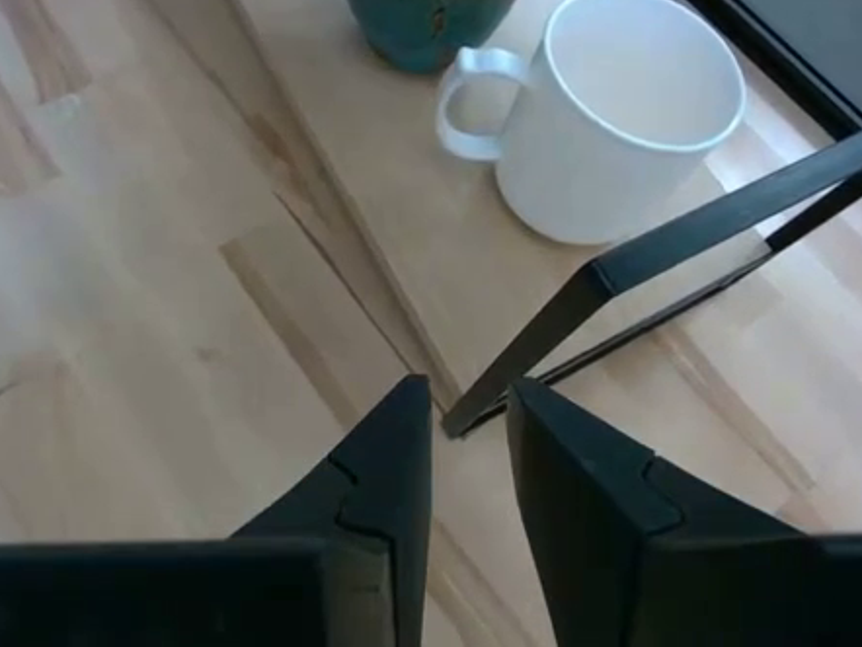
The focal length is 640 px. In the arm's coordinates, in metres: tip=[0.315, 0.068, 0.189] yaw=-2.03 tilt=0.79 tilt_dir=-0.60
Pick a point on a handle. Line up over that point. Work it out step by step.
Handle: pixel (490, 61)
Going straight down, the gripper lands at: (386, 516)
Gap right in the image ≈ 0.027 m
Gap up in the image ≈ 0.162 m
Image right, in the arm's axes = (cos(yaw), sin(yaw)) = (cos(-2.03), sin(-2.03)) = (-0.443, -0.896)
Image up, in the arm's axes = (-sin(yaw), cos(yaw)) = (0.896, -0.443)
Move = gap right · image right + gap up · image up = 0.027 · (-0.443, -0.896) + 0.162 · (0.896, -0.443) = (0.133, -0.096) m
New position = tip + move = (0.315, 0.068) + (0.133, -0.096) = (0.448, -0.028) m
Distance to move = √(0.133² + (-0.096)²) = 0.164 m
Already lined up (within 0.02 m)? 0.164 ≥ 0.02, so no
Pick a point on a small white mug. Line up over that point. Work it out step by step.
Small white mug: pixel (628, 104)
Going straight down, the gripper lands at: (386, 516)
Gap right in the image ≈ 0.101 m
Gap up in the image ≈ 0.177 m
Image right, in the arm's axes = (cos(yaw), sin(yaw)) = (cos(-2.03), sin(-2.03)) = (-0.443, -0.896)
Image up, in the arm's axes = (-sin(yaw), cos(yaw)) = (0.896, -0.443)
Move = gap right · image right + gap up · image up = 0.101 · (-0.443, -0.896) + 0.177 · (0.896, -0.443) = (0.114, -0.169) m
New position = tip + move = (0.315, 0.068) + (0.114, -0.169) = (0.429, -0.101) m
Distance to move = √(0.114² + (-0.169)²) = 0.204 m
Already lined up (within 0.02 m)? 0.204 ≥ 0.02, so no
